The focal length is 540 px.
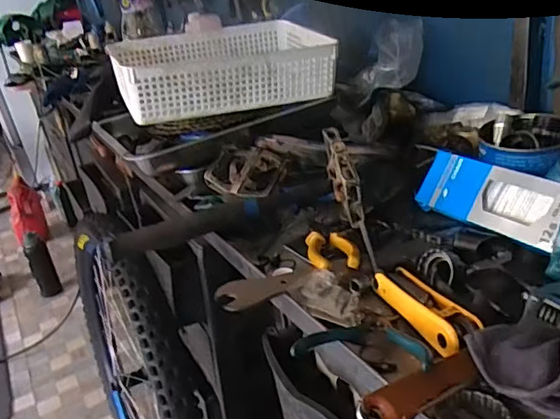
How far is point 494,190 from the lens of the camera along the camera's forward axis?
58.4 cm

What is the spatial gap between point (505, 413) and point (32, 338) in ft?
6.162

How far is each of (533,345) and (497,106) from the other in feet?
1.363

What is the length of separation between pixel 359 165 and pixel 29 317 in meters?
1.837

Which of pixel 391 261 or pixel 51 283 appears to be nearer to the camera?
pixel 391 261

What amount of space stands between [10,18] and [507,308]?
2.598 metres

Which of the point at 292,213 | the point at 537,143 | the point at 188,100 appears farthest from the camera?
the point at 188,100

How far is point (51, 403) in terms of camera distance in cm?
163.6

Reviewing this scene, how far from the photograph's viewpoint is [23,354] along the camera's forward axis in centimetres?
184.3

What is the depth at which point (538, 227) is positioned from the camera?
0.517m

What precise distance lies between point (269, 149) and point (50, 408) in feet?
4.150

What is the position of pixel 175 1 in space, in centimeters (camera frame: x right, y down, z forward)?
(-28.5, -56.9, 148.6)

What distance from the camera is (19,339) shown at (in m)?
1.917

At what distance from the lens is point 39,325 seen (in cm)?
199.4

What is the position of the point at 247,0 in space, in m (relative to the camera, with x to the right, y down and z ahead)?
(-0.069, -0.441, 1.147)

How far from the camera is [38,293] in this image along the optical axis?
2.220 metres

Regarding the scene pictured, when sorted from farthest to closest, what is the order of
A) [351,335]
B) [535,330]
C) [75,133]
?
[75,133] → [351,335] → [535,330]

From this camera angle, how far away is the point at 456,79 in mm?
822

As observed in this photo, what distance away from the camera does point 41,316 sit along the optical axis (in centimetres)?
210.0

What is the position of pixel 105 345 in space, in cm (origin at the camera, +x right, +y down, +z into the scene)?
(-43.5, 33.7, 135.4)

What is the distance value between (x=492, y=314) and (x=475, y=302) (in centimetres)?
1.7

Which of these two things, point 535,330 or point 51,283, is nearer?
point 535,330

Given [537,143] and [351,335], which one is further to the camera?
[537,143]
